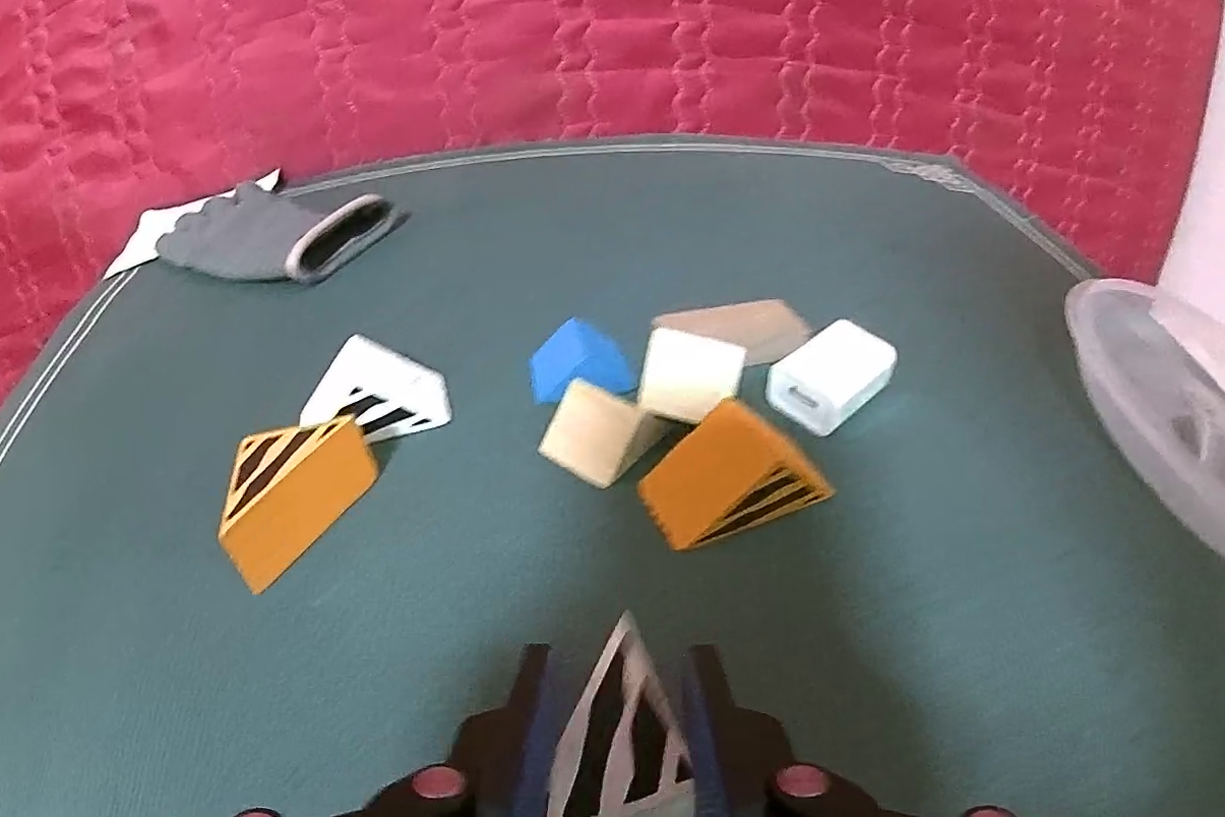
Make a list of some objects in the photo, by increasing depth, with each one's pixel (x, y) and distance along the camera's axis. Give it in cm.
- orange striped triangular block: [287, 486]; 16.6 cm
- orange striped triangular block: [735, 472]; 17.9 cm
- white rectangular block: [684, 375]; 19.6 cm
- beige wooden block: [593, 433]; 20.4 cm
- white rectangular block: [388, 394]; 20.5 cm
- white rectangular block: [818, 386]; 21.0 cm
- blue block: [577, 350]; 22.4 cm
- beige wooden block: [768, 331]; 24.2 cm
- gray glove: [252, 233]; 31.9 cm
- white paper: [155, 223]; 38.7 cm

